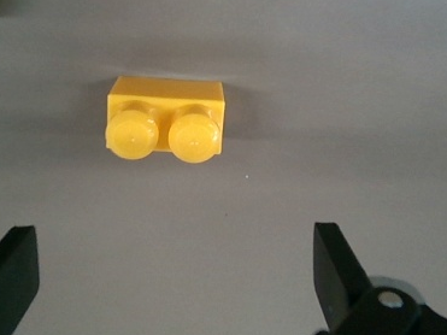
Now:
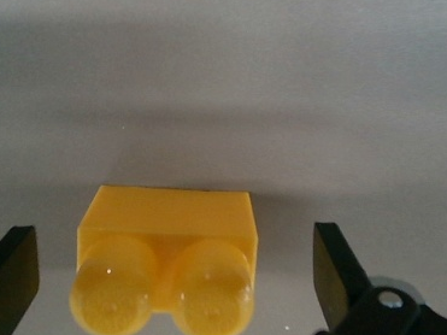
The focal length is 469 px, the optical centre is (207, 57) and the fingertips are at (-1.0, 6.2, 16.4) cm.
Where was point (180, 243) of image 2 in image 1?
[174, 107]
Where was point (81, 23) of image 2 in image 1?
out of view
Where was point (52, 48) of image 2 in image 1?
out of view
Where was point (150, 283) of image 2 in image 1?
[154, 128]
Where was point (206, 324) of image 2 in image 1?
[188, 151]
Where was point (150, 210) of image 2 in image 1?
[153, 89]
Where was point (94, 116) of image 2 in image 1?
[115, 27]
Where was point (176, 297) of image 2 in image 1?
[170, 136]
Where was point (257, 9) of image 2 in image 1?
out of view
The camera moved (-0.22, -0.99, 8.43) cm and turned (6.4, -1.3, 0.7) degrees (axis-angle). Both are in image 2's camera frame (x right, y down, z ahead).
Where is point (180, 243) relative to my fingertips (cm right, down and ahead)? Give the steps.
Same point in image 1: (174, 107)
Lens distortion: small
Without the rotation = (174, 107) rotated by (-6.4, 1.3, -0.7) degrees = (185, 161)
Disparity in y = 161 - 243 = -82 px
Pixels from centre = 161 - 57 = 104 px
Depth = (focal length * move down - pixels from centre * move ahead) / disparity = (469 * (-0.99) - 104 * 8.43) / (-82) = (-464.31 - 876.72) / (-82) = -1341.03 / (-82) = 16.4 cm
Right of the camera = (x - centre x) * depth / focal length = (180 - 207) * 16.4 / 469 = -0.9 cm
Down from the camera = (y - centre y) * depth / focal length = (243 - 57) * 16.4 / 469 = 6.5 cm
Offset = (right, down, depth) - fingertips = (-0.9, 6.5, 16.4) - (-1.0, 6.2, 16.4) = (0.1, 0.3, 0.0) cm
Between the fingers? yes
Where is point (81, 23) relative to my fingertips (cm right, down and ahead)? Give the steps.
Same point in image 1: out of view, so can't triangulate
Depth by eye ~ 18.4 cm
Right of the camera = (x - centre x) * depth / focal length = (81 - 207) * 18.4 / 469 = -4.9 cm
Down from the camera = (y - centre y) * depth / focal length = (23 - 57) * 18.4 / 469 = -1.3 cm
Offset = (right, down, depth) - fingertips = (-4.9, -1.3, 18.4) - (-1.0, 6.2, 16.4) = (-3.9, -7.5, 2.0) cm
Between the fingers? no
